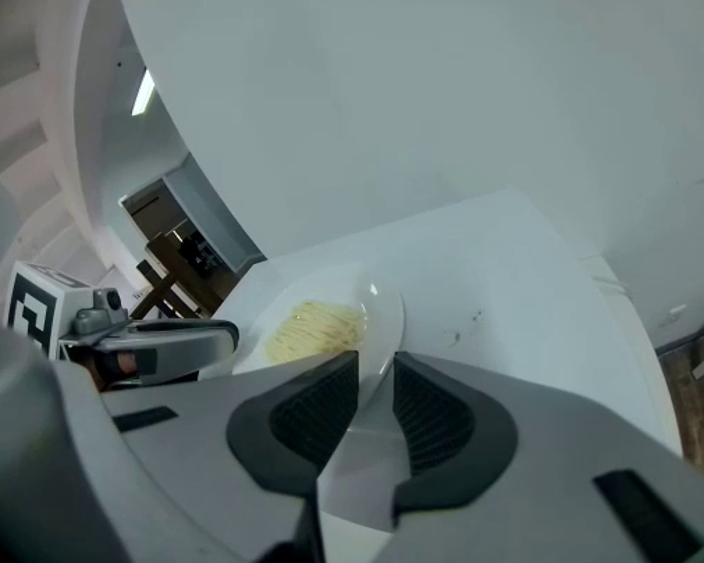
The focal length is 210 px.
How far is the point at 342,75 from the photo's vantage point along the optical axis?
234 mm

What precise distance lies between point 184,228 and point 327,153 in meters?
4.76

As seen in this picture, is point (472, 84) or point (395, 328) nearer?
point (395, 328)

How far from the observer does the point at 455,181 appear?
302mm

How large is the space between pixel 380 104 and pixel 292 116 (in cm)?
16.4

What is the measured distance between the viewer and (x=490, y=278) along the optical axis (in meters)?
0.13

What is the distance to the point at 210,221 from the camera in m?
3.82

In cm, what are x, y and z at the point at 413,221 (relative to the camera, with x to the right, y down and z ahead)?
(7.2, -6.9, 23.2)

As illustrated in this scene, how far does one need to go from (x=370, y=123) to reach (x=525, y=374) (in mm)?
365

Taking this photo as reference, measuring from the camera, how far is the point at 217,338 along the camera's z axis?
14.7 centimetres

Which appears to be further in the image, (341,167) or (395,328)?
(341,167)

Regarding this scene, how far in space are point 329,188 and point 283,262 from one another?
0.586 ft

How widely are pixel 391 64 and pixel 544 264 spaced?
1.057 ft

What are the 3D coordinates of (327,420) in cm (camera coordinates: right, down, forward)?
(-1.2, 6.3, 8.9)

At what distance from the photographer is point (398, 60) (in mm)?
195

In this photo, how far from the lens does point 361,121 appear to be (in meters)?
0.28

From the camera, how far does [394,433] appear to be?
96 mm

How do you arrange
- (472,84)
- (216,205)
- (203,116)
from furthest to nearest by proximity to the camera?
(216,205) > (203,116) > (472,84)

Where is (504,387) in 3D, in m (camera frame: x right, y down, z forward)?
(0.055, 0.041, 0.064)

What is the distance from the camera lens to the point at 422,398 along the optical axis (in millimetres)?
83

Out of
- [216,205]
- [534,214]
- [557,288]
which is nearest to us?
[557,288]

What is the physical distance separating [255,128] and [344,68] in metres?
0.22

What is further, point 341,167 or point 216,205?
point 216,205
